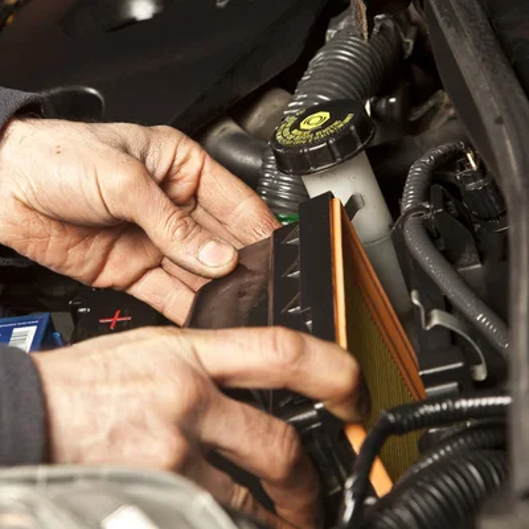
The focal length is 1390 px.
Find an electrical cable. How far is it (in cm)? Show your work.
Position in the image: (437, 258)
Opposite edges: (413, 165), (503, 353)
Span in the image = sqrt((503 - 413)^2 + (353 - 165)^2) = 208 px
Actual span ≈ 13.1 cm
Depth = focal length * actual span / span in the image = 1390 * 13.1 / 208 = 87.5 cm
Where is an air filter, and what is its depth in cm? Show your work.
Position in the image: (328, 311)
Opposite edges: (278, 229), (389, 488)
Span in the image = sqrt((389 - 278)^2 + (488 - 229)^2) = 282 px
Actual span ≈ 17.5 cm
Depth = focal length * actual span / span in the image = 1390 * 17.5 / 282 = 86.3 cm
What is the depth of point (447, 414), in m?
0.757
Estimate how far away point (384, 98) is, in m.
1.136
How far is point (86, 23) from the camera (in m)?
1.275
